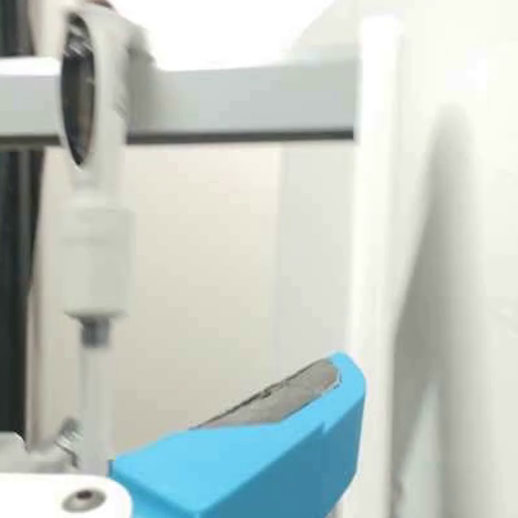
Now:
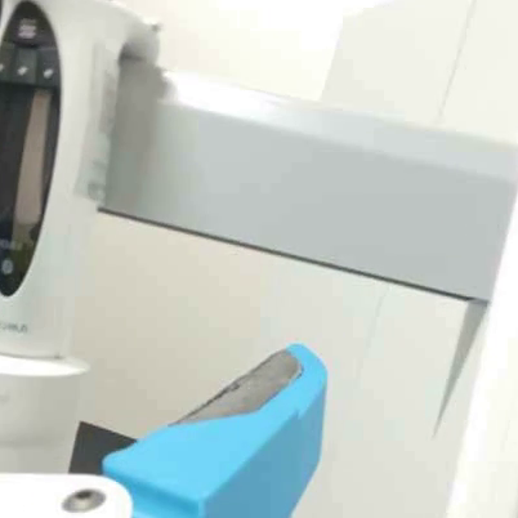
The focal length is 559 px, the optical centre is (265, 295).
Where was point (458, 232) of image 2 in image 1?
[332, 94]
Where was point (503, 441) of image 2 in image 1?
[378, 197]
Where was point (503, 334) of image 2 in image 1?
[367, 140]
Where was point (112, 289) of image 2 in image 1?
[167, 337]
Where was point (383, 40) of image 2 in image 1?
[313, 42]
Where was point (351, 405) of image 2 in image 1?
[339, 291]
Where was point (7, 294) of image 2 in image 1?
[82, 171]
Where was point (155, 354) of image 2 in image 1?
[214, 389]
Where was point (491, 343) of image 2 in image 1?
[362, 147]
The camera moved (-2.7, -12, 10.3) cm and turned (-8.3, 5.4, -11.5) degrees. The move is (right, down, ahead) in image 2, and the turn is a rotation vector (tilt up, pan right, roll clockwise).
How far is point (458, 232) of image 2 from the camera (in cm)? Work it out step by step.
In image 1: (332, 94)
Lens distortion: small
Without the rotation = (332, 94) rotated by (8.3, -5.4, 11.5) degrees = (331, 14)
Parallax in y = 14 - 232 = -218 px
Pixels from centre = 14 - 295 = -281 px
Depth = (focal length · move down - pixels from centre · move ahead) / parallax = (559 · (-12) - (-281) · 10.3) / (-218) = (-6708 - (-2894.3)) / (-218) = -3813.7 / (-218) = 17.5 cm
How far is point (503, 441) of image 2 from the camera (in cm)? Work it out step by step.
In image 1: (378, 197)
Lens distortion: small
Without the rotation = (378, 197) rotated by (8.3, -5.4, 11.5) degrees = (353, 134)
Parallax in y = 134 - 441 = -307 px
Pixels from centre = 134 - 295 = -161 px
Depth = (focal length · move down - pixels from centre · move ahead) / parallax = (559 · (-12) - (-161) · 10.3) / (-307) = (-6708 - (-1658.3)) / (-307) = -5049.7 / (-307) = 16.4 cm
